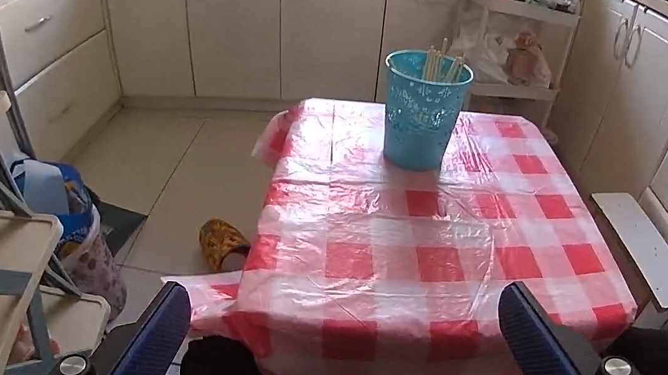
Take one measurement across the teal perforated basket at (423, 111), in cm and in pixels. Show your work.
True size ≈ 10.7 cm
Opposite edges: (387, 100), (454, 124)
Size in pixels = √((454 − 387)² + (124 − 100)²) = 71 px
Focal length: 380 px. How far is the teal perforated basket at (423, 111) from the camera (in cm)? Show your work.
Depth = focal length × true size / size in pixels = 380 × 10.7 / 71 = 57.3 cm
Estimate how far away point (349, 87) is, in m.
1.454
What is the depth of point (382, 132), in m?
0.678
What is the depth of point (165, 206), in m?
1.090
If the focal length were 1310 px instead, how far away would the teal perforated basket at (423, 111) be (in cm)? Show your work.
Depth = focal length × true size / size in pixels = 1310 × 10.7 / 71 = 197.4 cm
